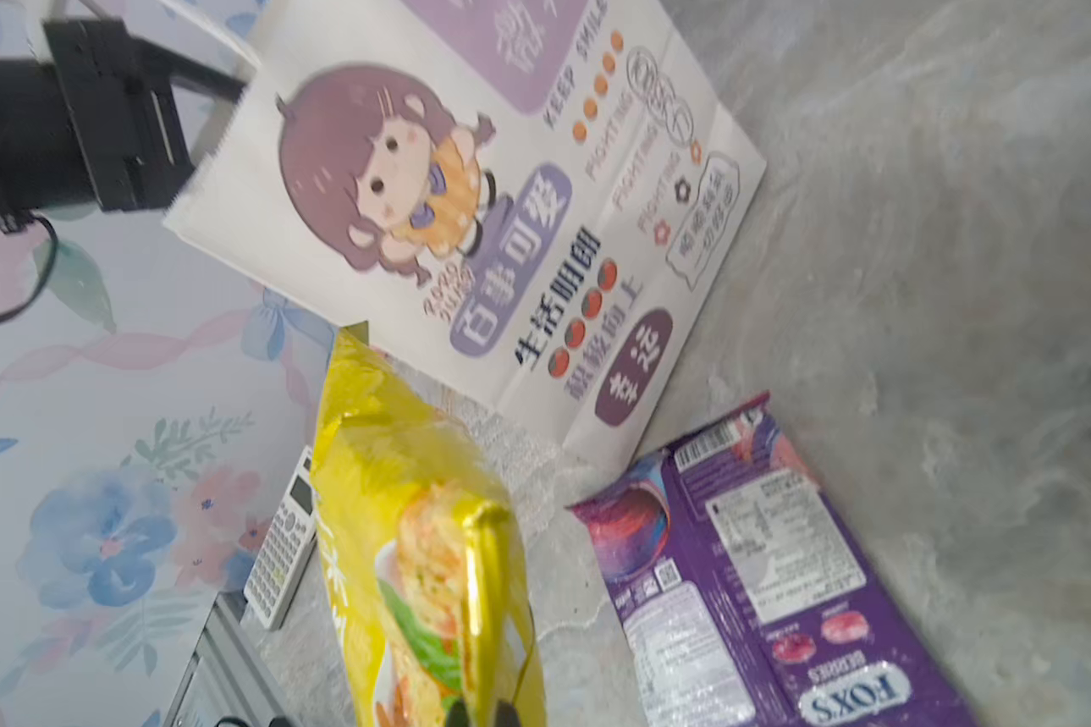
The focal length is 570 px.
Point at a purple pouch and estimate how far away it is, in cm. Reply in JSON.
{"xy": [802, 700], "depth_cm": 25.3}
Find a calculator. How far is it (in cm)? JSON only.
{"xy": [283, 555], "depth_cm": 59.2}
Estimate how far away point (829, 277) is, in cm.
31.7
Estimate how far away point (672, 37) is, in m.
0.270
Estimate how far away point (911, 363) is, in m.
0.278
